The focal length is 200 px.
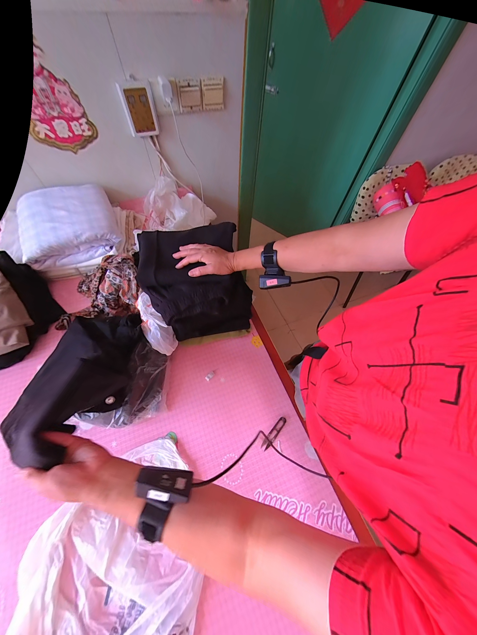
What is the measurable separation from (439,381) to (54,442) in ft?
1.568

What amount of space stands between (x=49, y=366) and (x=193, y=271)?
1.394ft

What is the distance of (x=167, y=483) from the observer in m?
0.259

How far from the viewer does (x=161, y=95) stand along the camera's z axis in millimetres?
626

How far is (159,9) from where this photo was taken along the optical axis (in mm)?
541

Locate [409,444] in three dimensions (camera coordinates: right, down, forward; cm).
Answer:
(14.6, 10.8, 17.5)

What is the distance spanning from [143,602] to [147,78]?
1.281 meters

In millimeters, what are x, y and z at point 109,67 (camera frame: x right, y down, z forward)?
(-349, -679, 557)

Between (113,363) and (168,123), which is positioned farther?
(168,123)

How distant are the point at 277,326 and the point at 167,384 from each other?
108.1 cm

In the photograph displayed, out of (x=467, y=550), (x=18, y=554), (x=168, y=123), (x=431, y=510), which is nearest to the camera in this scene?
(x=467, y=550)

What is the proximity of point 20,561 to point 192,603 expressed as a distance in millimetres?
358

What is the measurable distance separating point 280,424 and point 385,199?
1.424 metres

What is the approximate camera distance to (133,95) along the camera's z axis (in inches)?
24.15

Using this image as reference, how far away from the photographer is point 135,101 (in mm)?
626

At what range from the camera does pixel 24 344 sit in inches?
23.15

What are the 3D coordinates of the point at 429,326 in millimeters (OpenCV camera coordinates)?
(178, 9, 191)

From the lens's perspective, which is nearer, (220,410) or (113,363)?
(113,363)

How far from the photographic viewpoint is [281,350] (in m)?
1.533

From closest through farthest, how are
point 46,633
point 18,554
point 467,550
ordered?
point 467,550
point 46,633
point 18,554

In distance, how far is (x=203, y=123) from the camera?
0.730m

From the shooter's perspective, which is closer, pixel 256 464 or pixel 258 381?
pixel 256 464

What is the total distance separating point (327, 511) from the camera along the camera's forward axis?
0.480m
